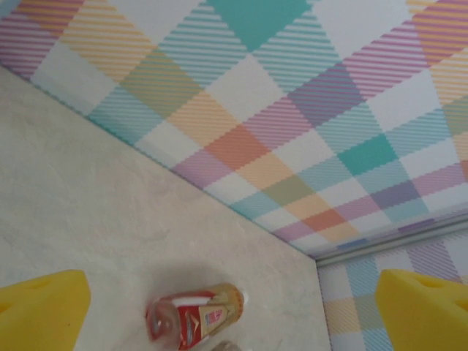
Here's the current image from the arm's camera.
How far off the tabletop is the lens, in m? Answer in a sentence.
The lens's height over the tabletop is 0.361 m.

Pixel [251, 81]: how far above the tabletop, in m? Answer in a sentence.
Measured up from the tabletop, pixel [251, 81] is at 0.227 m.

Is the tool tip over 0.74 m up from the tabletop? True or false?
False

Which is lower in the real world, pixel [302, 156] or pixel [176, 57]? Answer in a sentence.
Of pixel [302, 156] and pixel [176, 57], pixel [176, 57] is lower.

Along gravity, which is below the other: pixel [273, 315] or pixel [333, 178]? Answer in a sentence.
Of pixel [273, 315] and pixel [333, 178], pixel [273, 315] is lower.

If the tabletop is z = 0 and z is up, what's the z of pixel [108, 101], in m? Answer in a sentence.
Relative to the tabletop, the height of pixel [108, 101] is 0.041 m.

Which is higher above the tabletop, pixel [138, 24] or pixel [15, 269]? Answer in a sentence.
The one that's higher is pixel [138, 24].

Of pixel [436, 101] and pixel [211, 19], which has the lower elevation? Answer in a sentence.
Of pixel [436, 101] and pixel [211, 19], pixel [211, 19] is lower.

